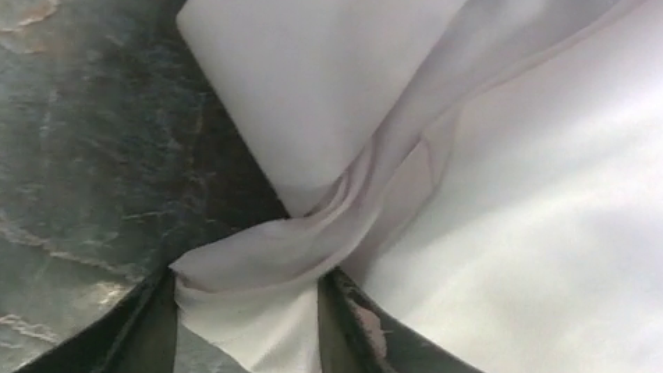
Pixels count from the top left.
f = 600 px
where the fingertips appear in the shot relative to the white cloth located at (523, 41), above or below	below
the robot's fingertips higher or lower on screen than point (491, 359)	higher
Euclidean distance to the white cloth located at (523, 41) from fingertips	8.6 cm
